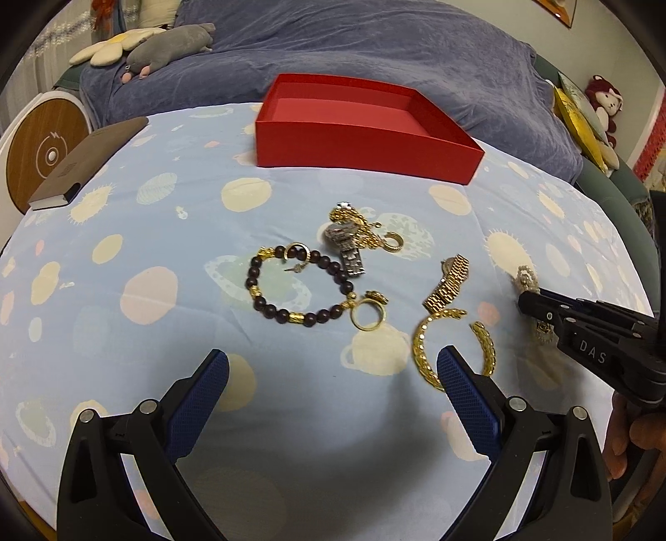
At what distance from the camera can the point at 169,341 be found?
12.7 cm

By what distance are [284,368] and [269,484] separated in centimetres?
6.5

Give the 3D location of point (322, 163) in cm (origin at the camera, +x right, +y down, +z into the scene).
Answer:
(-1.2, -11.2, 23.2)

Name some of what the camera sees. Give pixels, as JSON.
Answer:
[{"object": "gold ring", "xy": [366, 314]}, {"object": "brown notebook", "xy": [89, 160]}, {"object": "doll", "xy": [603, 100]}, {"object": "dark bead bracelet", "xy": [291, 287]}, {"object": "blue-covered bed", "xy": [374, 46]}, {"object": "gold open bangle", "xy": [421, 355]}]

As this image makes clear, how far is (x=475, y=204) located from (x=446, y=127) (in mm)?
132

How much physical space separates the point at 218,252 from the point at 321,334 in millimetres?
92

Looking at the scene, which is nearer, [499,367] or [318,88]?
[499,367]

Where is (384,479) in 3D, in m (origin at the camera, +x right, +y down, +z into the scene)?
(0.026, 0.103, 0.102)

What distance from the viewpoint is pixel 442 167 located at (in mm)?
241

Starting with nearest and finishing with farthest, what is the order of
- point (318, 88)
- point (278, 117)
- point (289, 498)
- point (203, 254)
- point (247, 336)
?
point (289, 498)
point (247, 336)
point (203, 254)
point (278, 117)
point (318, 88)

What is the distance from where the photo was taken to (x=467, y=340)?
0.153 meters

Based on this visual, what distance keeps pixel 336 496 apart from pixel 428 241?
0.625 ft

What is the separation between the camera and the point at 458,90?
0.672 m

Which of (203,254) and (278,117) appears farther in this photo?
(278,117)

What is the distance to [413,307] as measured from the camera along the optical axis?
16.3cm

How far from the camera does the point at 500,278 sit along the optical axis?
190 mm

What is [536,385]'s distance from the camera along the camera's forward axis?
13.7 centimetres

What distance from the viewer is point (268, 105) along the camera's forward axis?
0.255m
